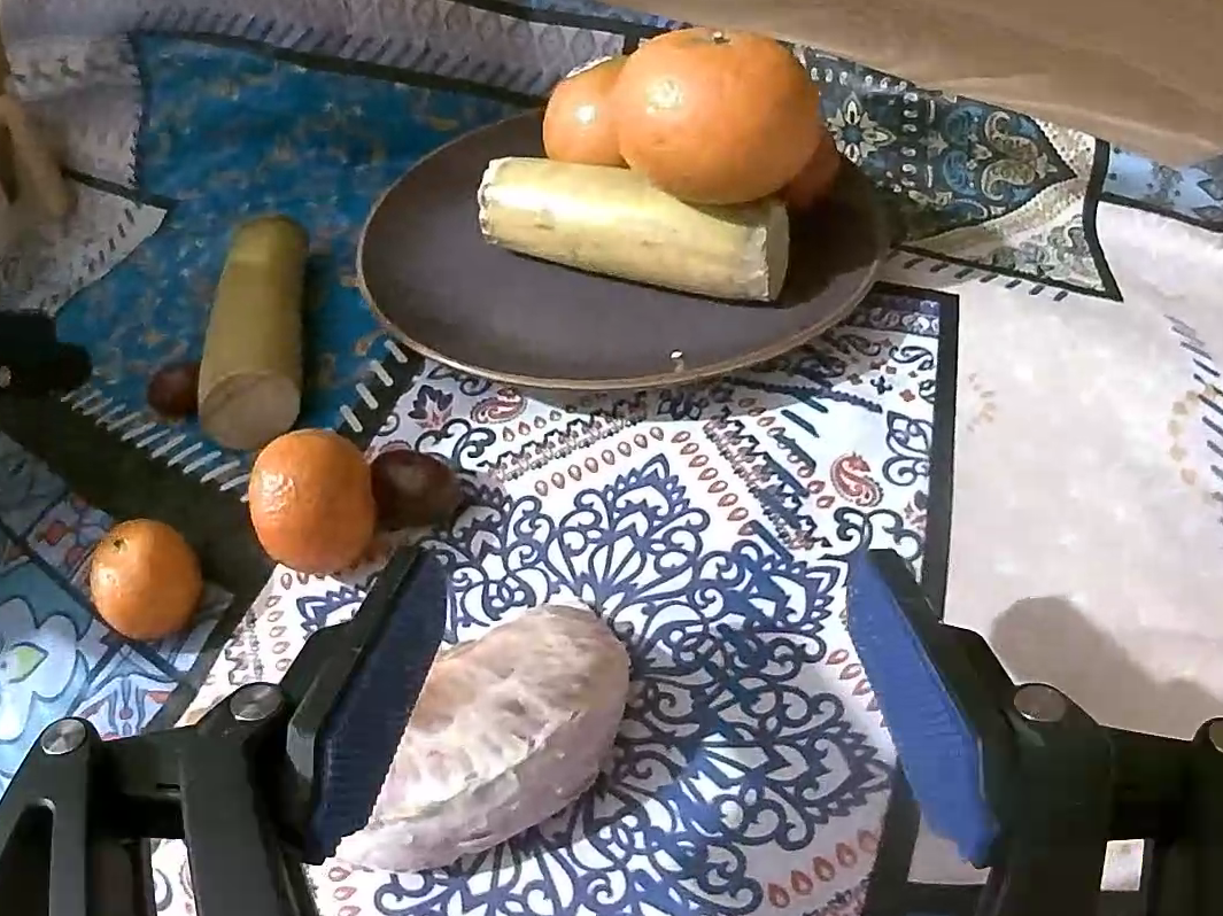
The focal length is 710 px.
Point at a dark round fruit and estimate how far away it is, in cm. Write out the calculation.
Location: (417, 488)
Edge pixels: (411, 450), (423, 526)
Size in the image = √((423 - 411)² + (526 - 450)²) = 77 px
Physical size ≈ 2.1 cm
Depth = focal length × physical size / size in the image = 710 × 2.1 / 77 = 19.4 cm
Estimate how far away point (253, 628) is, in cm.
16.0
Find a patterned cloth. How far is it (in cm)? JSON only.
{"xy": [1119, 400], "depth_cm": 19.7}
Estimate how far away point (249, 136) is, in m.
0.322
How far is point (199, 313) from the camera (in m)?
0.264
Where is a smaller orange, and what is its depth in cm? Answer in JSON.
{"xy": [142, 571], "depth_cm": 14.5}
